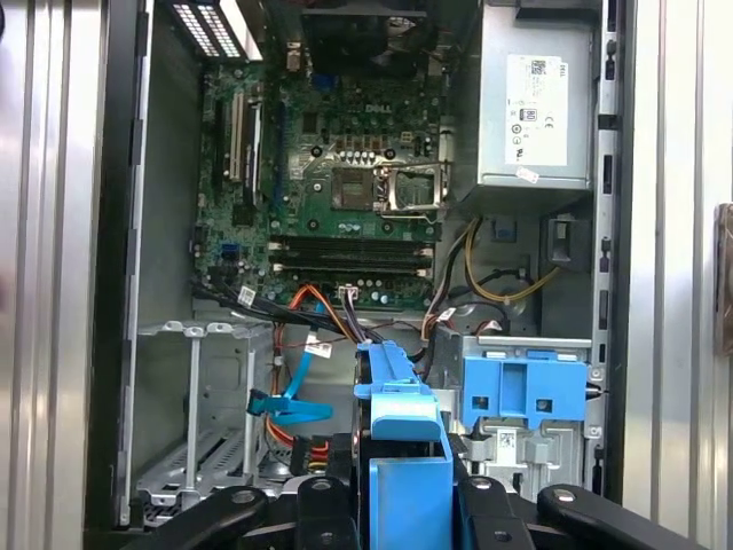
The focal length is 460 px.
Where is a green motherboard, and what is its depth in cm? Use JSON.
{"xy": [322, 171], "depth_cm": 46.0}
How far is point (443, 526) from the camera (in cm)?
11.4
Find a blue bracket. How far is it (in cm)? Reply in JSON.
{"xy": [406, 415], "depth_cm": 12.3}
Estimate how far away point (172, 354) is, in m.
0.425
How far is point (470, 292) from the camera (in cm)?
45.5
